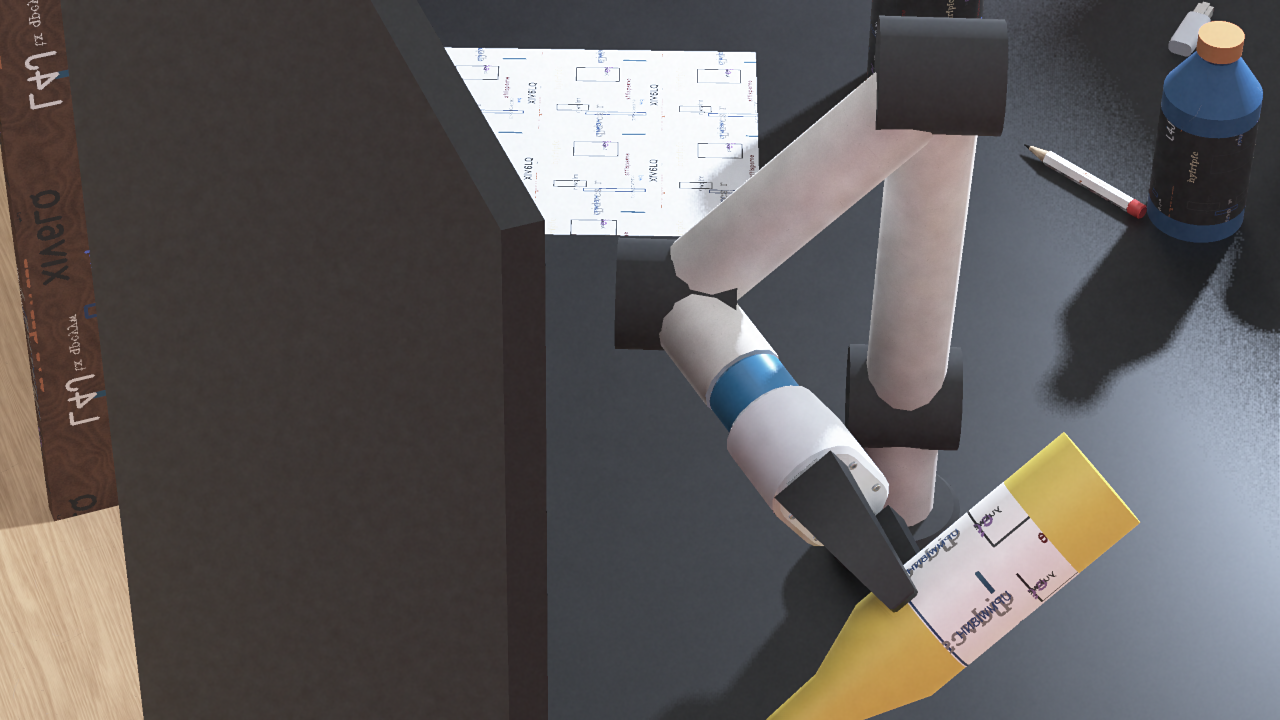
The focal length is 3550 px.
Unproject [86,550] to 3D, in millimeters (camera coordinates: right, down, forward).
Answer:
(-507, 175, 3256)

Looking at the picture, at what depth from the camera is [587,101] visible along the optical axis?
250.9cm

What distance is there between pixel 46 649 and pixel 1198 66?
4.264 ft

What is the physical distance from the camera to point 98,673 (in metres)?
3.140

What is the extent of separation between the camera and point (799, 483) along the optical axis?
181.6cm

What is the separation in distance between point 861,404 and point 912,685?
30.8cm

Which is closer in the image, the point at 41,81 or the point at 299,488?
the point at 299,488

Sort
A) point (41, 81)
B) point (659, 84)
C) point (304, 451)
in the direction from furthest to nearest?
point (41, 81)
point (659, 84)
point (304, 451)

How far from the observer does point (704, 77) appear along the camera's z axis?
2.532 metres

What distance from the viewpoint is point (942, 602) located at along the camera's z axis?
70.28 inches

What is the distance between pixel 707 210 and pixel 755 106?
123mm

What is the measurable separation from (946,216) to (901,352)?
0.413 ft

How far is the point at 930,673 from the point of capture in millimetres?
1793

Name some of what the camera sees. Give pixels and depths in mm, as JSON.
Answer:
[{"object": "bottle", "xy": [1205, 140], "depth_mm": 2344}]

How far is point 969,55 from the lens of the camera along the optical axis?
6.007 feet

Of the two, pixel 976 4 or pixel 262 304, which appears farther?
pixel 976 4

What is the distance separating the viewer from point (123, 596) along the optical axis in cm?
321.2

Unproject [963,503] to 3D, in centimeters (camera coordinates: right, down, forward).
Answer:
(20.1, 8.9, 220.5)
